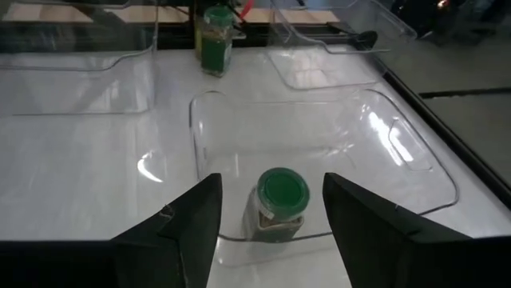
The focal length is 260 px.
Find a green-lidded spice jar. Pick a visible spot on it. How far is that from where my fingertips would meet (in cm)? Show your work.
Where the fingertips would meet: at (279, 187), depth ≈ 10.9 cm
Green-lidded spice jar: at (217, 25), depth ≈ 40.6 cm
Forward = object depth - fingertip depth = 40.6 - 10.9 = 29.7 cm
Right of the fingertips ≈ -6.8 cm
Down from the fingertips ≈ -20.3 cm
Total distance = sqrt(forward^2 + right^2 + down^2) = sqrt(29.7^2 + (-6.8)^2 + (-20.3)^2) = 36.6 cm
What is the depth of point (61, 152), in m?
0.324
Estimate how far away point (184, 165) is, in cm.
34.3
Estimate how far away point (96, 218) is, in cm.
28.0
